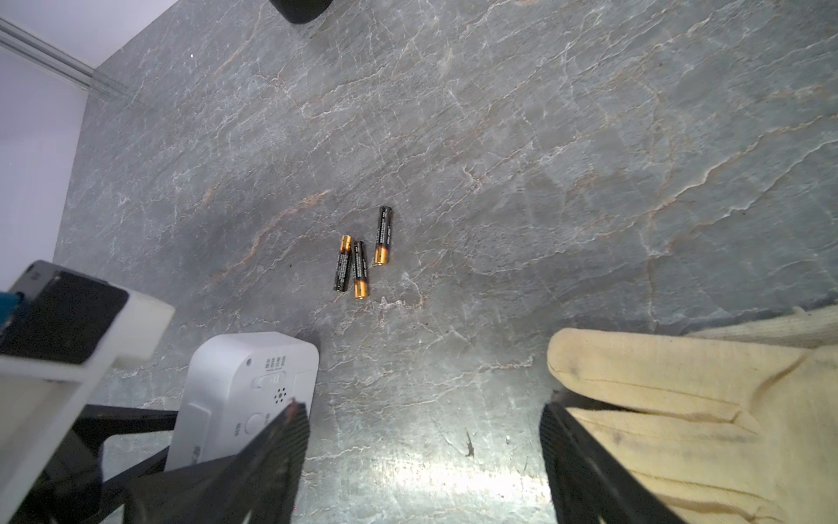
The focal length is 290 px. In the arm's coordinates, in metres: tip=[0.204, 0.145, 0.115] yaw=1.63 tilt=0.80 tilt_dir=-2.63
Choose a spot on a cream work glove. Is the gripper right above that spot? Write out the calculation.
Cream work glove: pixel (679, 408)
Going straight down, the gripper lands at: (490, 377)
Offset right in the image: about 0.093 m
Offset up in the image: about -0.007 m
Image right, in the arm's axes = (cos(yaw), sin(yaw)) = (cos(1.63), sin(1.63)) = (-0.059, 0.998)
Image up, in the arm's axes = (-sin(yaw), cos(yaw)) = (-0.998, -0.059)
Move = offset right * image right + offset up * image up = 0.093 * (-0.059, 0.998) + (-0.007) * (-0.998, -0.059) = (0.001, 0.093) m
Goal = tip + move = (0.204, 0.145) + (0.001, 0.093) = (0.205, 0.238) m
Length of the move = sqrt(0.001^2 + 0.093^2) = 0.093 m
Lined up (within 0.02 m)? 0.093 >= 0.02, so no
